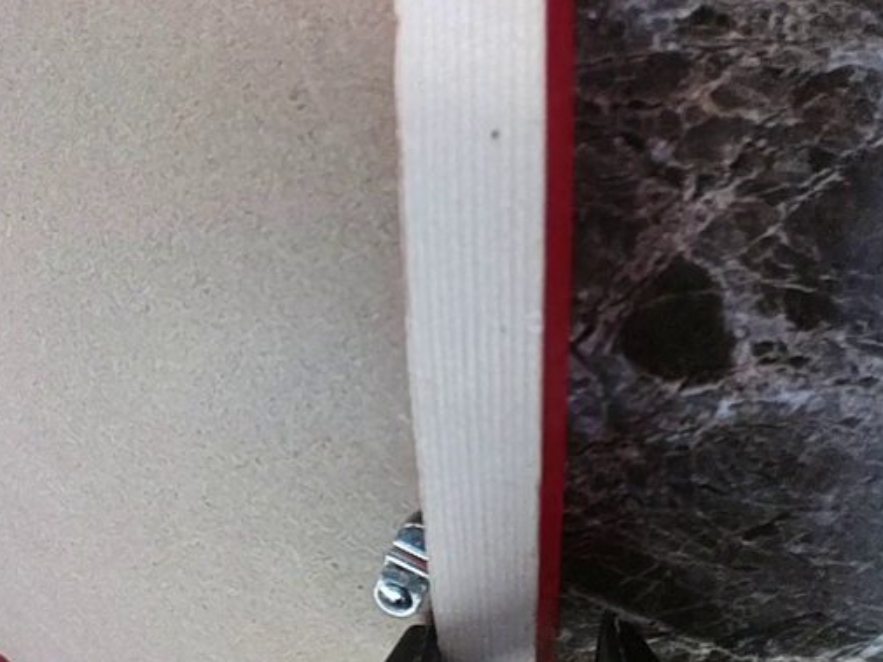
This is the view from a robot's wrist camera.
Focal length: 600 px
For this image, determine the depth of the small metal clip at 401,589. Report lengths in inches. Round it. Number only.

4

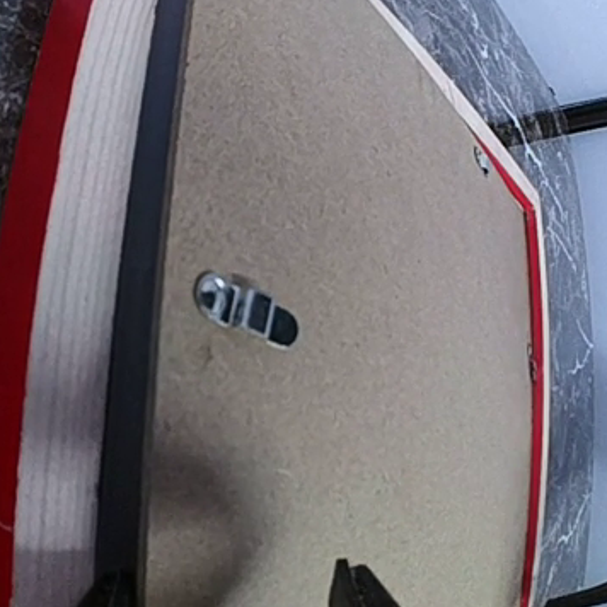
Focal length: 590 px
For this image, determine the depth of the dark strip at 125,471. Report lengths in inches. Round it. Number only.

4

